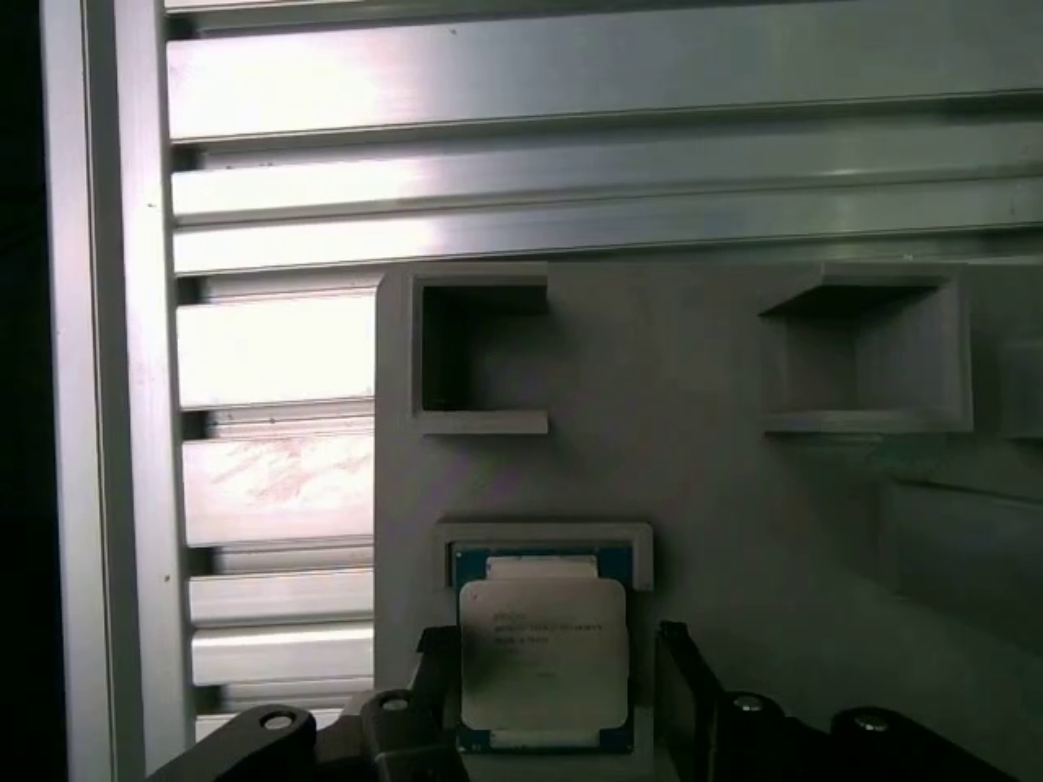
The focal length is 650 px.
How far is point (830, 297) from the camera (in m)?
0.156
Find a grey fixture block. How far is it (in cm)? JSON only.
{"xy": [867, 341], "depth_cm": 17.3}
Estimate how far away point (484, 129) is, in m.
0.191
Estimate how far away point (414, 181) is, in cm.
19.0
